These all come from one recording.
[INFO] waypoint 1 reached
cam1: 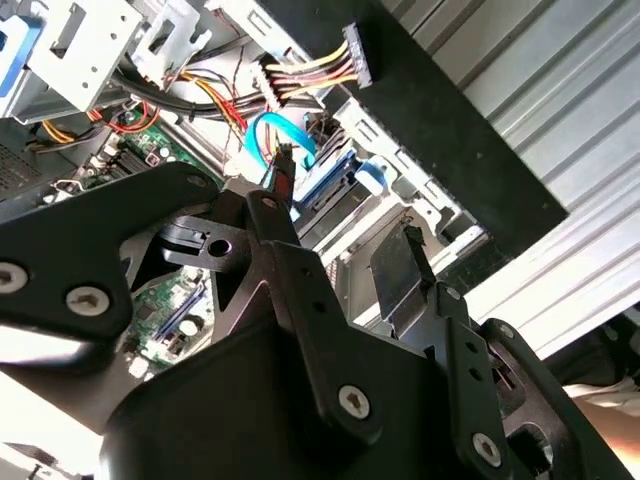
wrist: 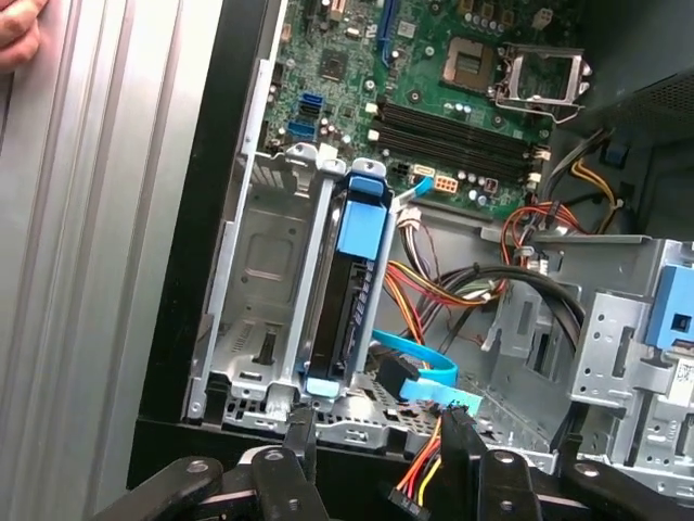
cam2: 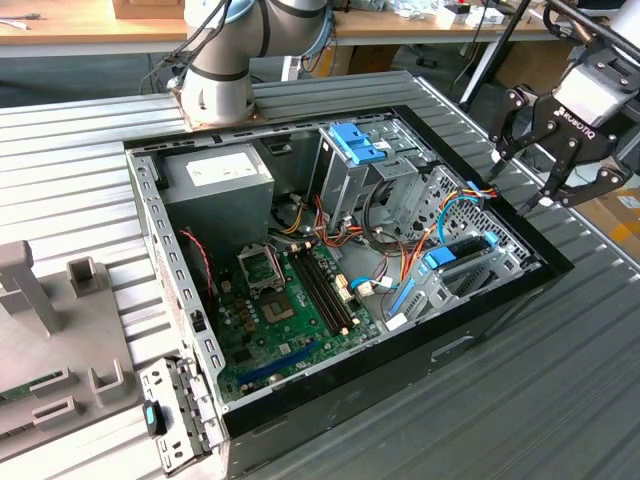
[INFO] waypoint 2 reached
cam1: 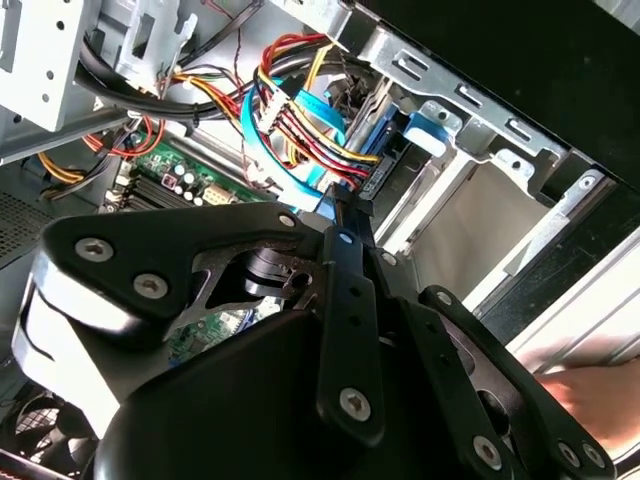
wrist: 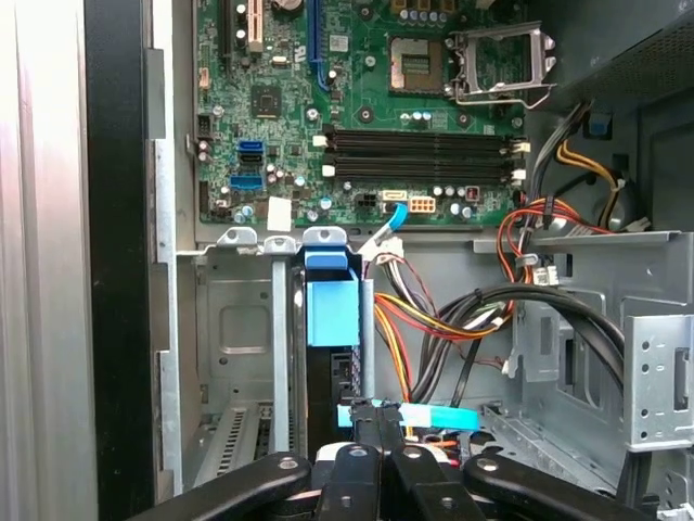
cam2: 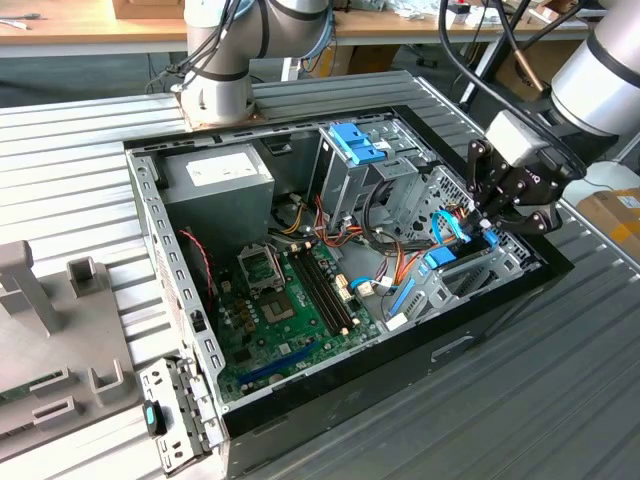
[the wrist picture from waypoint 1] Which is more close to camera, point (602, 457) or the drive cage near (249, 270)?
point (602, 457)

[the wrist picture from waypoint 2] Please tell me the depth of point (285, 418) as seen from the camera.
Point (285, 418) sits about 17.8 centimeters away.

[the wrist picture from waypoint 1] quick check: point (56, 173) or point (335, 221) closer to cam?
Going with point (335, 221).

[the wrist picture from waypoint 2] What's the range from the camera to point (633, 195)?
That's 35.4 centimeters.

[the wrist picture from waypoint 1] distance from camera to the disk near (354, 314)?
The disk near (354, 314) sits about 22.4 centimeters away.

